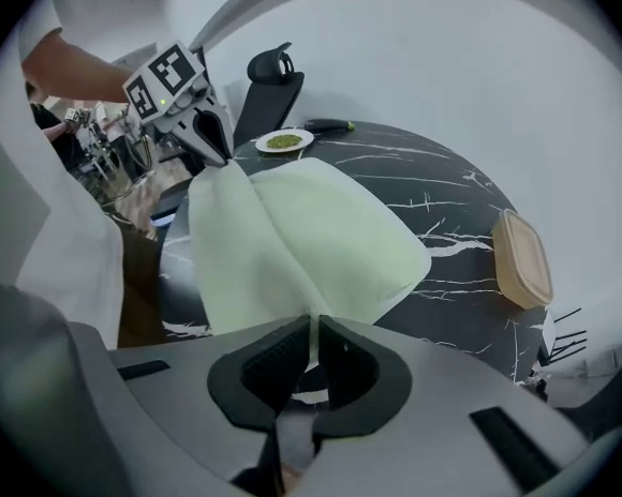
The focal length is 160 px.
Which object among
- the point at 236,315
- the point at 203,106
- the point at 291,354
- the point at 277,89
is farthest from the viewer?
the point at 277,89

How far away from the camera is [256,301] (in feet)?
0.462

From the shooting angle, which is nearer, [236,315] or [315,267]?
[236,315]

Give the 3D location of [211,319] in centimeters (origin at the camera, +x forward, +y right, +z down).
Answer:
(15.6, -10.9, 8.0)

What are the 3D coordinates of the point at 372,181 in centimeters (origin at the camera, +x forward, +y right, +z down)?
(27.9, 11.7, -12.6)

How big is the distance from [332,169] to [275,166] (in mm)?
130

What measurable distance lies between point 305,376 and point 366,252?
0.153 metres

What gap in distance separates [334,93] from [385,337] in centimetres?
96.6

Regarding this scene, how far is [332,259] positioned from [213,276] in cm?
13.7

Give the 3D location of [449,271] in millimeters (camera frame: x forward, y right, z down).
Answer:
(178, 187, 34)

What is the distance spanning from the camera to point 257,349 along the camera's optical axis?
0.064 metres

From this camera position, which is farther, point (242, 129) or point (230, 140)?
point (242, 129)

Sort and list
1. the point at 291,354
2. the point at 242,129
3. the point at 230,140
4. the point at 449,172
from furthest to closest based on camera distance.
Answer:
the point at 242,129 → the point at 449,172 → the point at 230,140 → the point at 291,354

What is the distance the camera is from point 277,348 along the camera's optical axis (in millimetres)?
71

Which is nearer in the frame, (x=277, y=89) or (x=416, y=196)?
(x=416, y=196)

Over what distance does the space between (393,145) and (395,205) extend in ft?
0.874

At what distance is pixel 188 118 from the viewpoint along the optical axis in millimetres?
157

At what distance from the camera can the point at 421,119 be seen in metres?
0.433

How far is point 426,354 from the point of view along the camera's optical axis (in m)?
0.054

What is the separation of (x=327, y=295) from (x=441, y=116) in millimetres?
717

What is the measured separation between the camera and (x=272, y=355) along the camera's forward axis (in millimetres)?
68

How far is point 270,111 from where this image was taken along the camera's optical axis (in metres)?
0.511

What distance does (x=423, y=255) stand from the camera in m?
0.192
